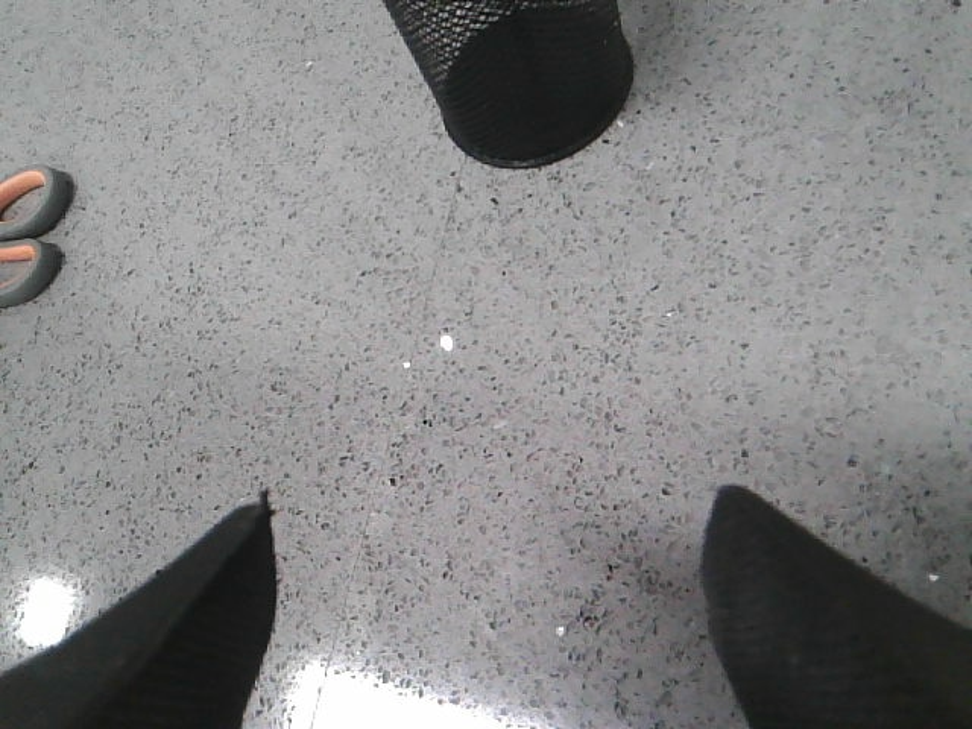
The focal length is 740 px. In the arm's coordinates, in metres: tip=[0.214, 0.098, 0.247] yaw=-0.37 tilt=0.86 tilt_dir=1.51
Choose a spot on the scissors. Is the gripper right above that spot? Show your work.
Scissors: pixel (18, 246)
Going straight down, the gripper lands at: (637, 622)
Gap right in the image ≈ -0.276 m
Gap up in the image ≈ 0.188 m
Image right, in the arm's axes = (cos(yaw), sin(yaw)) = (cos(-0.37), sin(-0.37)) = (0.932, -0.362)
Image up, in the arm's axes = (-sin(yaw), cos(yaw)) = (0.362, 0.932)
Move = gap right * image right + gap up * image up = -0.276 * (0.932, -0.362) + 0.188 * (0.362, 0.932) = (-0.189, 0.275) m
New position = tip + move = (0.214, 0.098) + (-0.189, 0.275) = (0.025, 0.373) m
Length of the move = sqrt((-0.189)^2 + 0.275^2) = 0.334 m
Lined up (within 0.02 m)? 0.334 >= 0.02, so no
